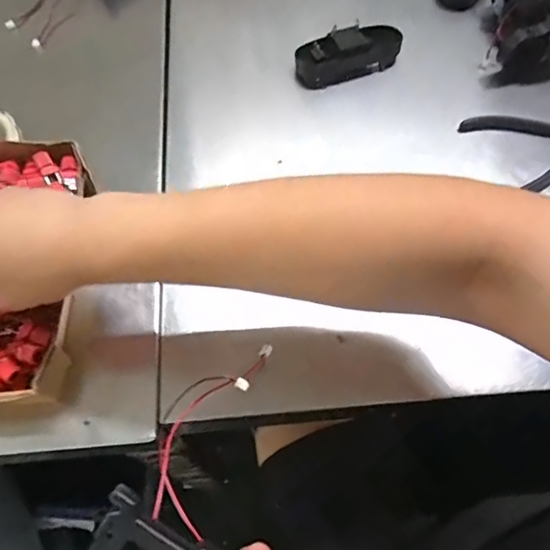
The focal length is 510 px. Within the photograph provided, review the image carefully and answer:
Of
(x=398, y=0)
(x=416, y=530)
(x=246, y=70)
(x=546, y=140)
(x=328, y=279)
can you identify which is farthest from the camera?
(x=398, y=0)

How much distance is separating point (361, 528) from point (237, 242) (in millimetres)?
298

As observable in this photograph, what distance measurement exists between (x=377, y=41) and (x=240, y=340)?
346mm

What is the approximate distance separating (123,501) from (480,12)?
622mm

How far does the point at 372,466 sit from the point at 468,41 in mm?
476

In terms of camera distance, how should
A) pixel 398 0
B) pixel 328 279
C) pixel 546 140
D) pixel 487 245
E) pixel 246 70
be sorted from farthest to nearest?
pixel 398 0, pixel 246 70, pixel 546 140, pixel 328 279, pixel 487 245

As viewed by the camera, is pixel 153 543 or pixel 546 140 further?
pixel 546 140

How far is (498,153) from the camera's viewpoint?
20.59 inches

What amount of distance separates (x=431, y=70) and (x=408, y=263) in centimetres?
38.1

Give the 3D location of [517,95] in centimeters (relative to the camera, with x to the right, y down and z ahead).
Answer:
(26.5, -19.7, 55.4)

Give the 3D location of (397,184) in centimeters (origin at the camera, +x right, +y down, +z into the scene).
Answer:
(7.0, -5.1, 28.8)

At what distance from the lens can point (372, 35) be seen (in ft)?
1.766

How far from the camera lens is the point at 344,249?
297 mm

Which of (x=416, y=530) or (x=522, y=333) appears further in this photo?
(x=416, y=530)

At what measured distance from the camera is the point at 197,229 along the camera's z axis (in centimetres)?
30.4

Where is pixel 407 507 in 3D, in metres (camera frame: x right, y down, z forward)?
(0.114, 0.201, 0.438)

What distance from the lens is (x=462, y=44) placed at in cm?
58.1

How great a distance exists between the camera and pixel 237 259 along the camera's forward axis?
0.309m

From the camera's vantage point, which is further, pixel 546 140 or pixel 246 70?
pixel 246 70

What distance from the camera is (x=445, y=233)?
0.896 ft

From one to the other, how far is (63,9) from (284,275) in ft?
1.643

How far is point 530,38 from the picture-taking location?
0.519 meters

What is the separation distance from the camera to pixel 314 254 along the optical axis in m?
0.303
